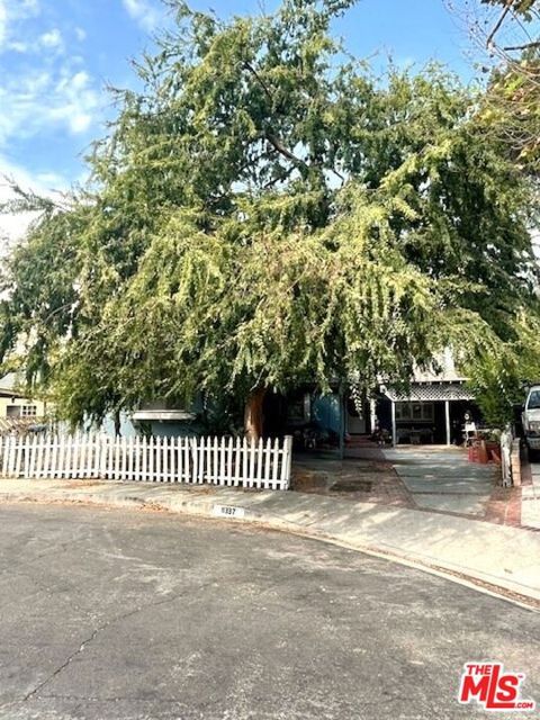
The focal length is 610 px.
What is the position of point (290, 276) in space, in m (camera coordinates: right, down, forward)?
(0.29, -1.16, 8.39)

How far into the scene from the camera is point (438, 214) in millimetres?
10094

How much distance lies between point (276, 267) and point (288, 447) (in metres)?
4.71

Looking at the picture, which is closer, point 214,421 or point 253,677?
point 253,677

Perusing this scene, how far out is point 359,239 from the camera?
29.1 feet

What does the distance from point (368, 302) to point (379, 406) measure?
19.7 metres

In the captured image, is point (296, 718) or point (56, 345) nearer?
point (296, 718)

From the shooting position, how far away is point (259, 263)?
862 cm

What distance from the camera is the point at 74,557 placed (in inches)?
272

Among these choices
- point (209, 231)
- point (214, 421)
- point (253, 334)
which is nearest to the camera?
point (253, 334)

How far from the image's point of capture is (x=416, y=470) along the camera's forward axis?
1520 cm

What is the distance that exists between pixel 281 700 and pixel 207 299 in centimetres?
610

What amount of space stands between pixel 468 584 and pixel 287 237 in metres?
5.45

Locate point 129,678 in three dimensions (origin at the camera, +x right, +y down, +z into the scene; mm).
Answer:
(-883, 2010, 3834)

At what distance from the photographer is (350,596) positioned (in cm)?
574

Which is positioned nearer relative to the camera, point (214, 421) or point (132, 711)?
point (132, 711)

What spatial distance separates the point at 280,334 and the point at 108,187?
18.1ft

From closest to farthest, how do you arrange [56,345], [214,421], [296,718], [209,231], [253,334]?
[296,718]
[253,334]
[209,231]
[56,345]
[214,421]

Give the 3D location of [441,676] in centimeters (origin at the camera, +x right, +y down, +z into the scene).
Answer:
(113, 208, 400)

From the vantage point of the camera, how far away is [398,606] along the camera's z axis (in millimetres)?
5480

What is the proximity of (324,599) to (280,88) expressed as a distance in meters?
9.35

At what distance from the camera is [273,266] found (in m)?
8.43

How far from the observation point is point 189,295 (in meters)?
8.89
